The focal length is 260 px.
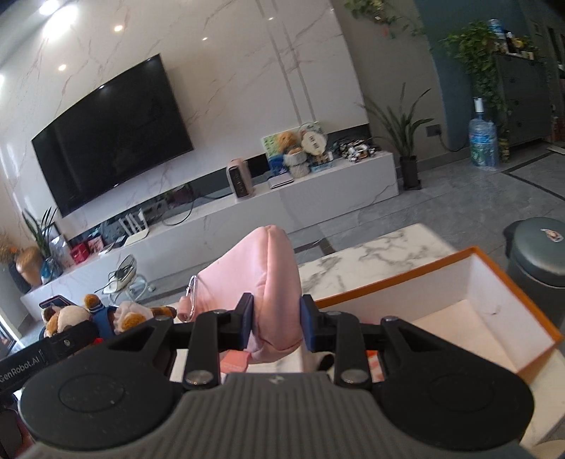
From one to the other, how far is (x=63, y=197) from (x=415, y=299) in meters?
2.173

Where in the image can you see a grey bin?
(537,251)

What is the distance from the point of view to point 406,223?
1365 mm

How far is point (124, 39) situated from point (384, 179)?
204.0cm

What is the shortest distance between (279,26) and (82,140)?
4.990ft

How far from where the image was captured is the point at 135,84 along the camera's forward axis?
1271 millimetres

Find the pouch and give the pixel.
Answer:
(261, 279)

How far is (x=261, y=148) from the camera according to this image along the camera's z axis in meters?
1.687

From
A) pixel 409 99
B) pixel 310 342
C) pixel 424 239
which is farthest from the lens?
pixel 409 99

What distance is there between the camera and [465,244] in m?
1.052

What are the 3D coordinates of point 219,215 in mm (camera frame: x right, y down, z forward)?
(-354, -131, 1571)

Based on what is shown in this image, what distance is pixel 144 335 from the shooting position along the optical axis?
0.254 ft

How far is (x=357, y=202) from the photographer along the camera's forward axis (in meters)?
1.655

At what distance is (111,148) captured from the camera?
4.644 feet

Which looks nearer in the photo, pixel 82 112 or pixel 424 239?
pixel 424 239

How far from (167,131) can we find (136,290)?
104.6cm

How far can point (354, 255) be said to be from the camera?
0.605 metres

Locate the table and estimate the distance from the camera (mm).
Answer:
(371, 261), 564 mm

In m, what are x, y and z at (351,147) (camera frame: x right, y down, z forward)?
(0.478, -0.588, 1.621)

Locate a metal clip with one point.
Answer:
(192, 297)

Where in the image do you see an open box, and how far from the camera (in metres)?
[494, 304], 0.282 metres

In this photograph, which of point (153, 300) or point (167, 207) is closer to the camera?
point (153, 300)

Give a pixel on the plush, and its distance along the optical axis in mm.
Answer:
(71, 318), 149 mm
